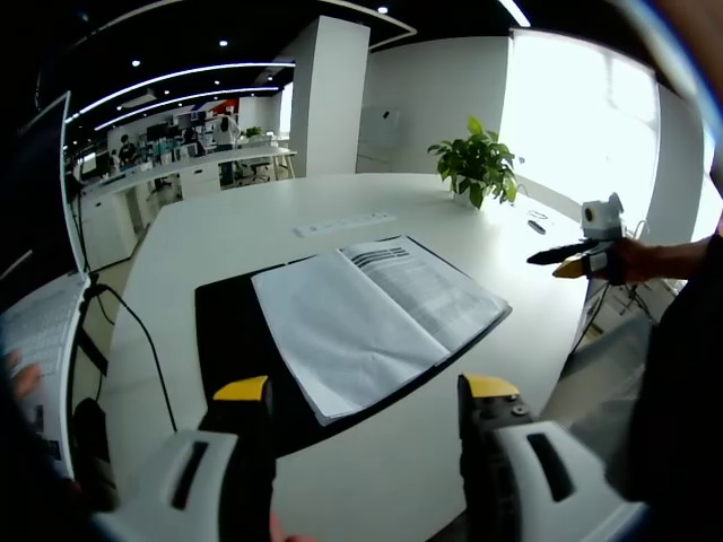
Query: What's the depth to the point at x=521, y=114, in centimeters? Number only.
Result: 166.3
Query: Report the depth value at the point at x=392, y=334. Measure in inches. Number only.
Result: 12.4
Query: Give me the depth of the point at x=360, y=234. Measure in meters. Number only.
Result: 0.579
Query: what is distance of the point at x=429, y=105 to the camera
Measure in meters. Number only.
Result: 2.410
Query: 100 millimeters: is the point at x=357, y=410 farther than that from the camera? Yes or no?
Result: Yes.
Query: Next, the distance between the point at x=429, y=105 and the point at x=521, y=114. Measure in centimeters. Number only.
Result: 119.5
